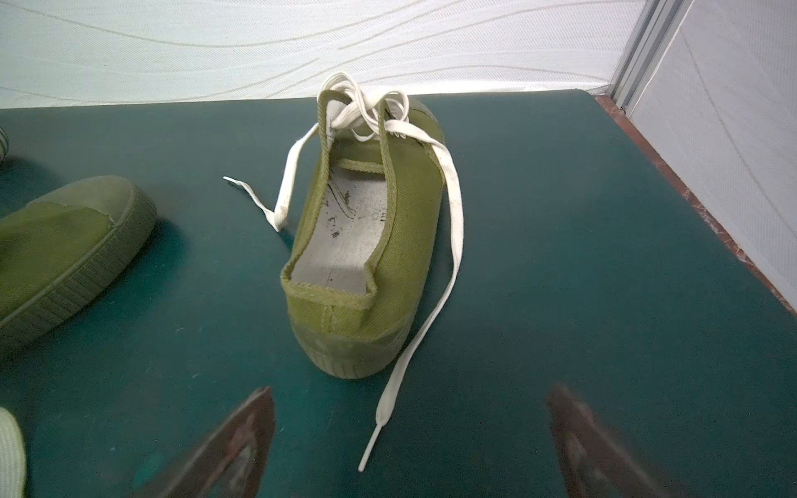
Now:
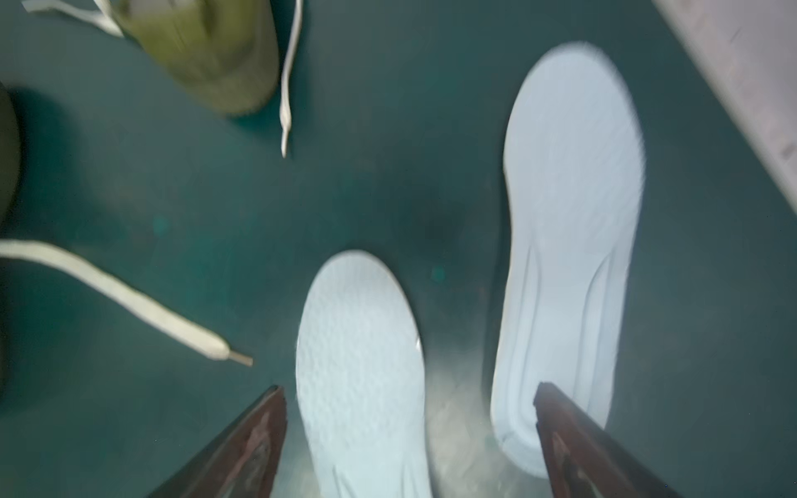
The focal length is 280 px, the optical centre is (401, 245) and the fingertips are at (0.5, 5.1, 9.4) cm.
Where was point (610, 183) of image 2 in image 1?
out of view
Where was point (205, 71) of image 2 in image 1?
[331, 349]
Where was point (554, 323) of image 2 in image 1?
out of view
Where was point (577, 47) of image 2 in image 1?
out of view
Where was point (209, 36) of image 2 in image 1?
[361, 326]
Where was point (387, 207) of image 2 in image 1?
out of view
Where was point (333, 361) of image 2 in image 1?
out of view
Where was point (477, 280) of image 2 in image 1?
out of view
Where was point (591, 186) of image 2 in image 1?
out of view
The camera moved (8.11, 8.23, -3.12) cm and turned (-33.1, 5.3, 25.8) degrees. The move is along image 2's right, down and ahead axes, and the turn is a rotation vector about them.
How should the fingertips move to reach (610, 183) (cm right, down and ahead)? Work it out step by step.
Match in image 1: out of view, so can't triangulate
Estimated depth ≈ 18.3 cm
Right of the camera ≈ 13.6 cm
Down from the camera ≈ -3.8 cm
Offset = (right, down, depth) - fingertips = (13.6, -3.8, 18.3) - (0.5, 5.1, 9.4) = (13.1, -8.9, 8.9) cm
Between the fingers? no
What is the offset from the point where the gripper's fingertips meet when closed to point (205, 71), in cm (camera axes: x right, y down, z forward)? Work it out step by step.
Match in image 1: (331, 349)
Lens distortion: small, but non-square pixels can throw off triangulation
Estimated depth ≈ 17.5 cm
Right of the camera ≈ -12.4 cm
Down from the camera ≈ -10.2 cm
Offset = (right, down, depth) - fingertips = (-12.4, -10.2, 17.5) - (0.5, 5.1, 9.4) = (-12.9, -15.3, 8.1) cm
Between the fingers? no
